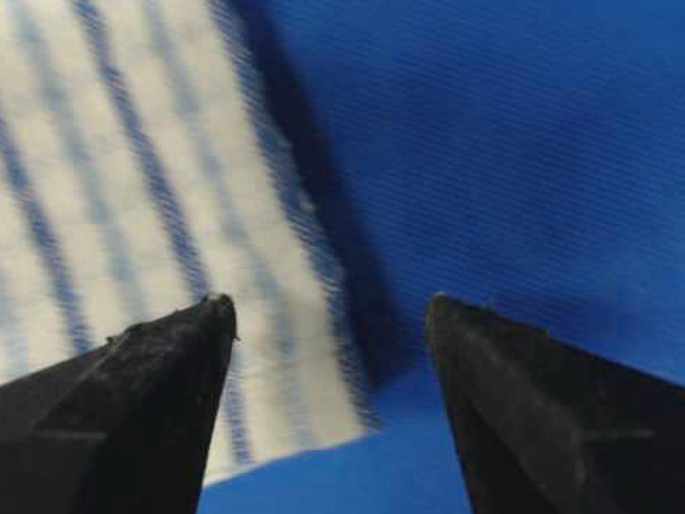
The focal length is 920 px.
Judging from the image, how far is point (2, 312) from point (428, 266) in centimetres?
Answer: 8.5
Could you estimate how far point (237, 105) is from the camera in centimetres?
Answer: 17.3
Estimate how far from the lens point (196, 245) is. In centimetres, please.
Answer: 17.6
Find the distance between point (2, 312) and the camera. In centimetres, please.
Answer: 17.9
From the viewpoint of this shot, is point (224, 206) under 7.7 centimeters away? (Y/N)
Answer: N
how far away is point (612, 191) from the camera in this shot
In centimetres, please.
Answer: 18.1
How long would a straight line from point (203, 238) to point (237, 105) be in centimetres?
Answer: 2.6
How far off is point (428, 266) from whoever took this picture in centimetres?
Answer: 18.4
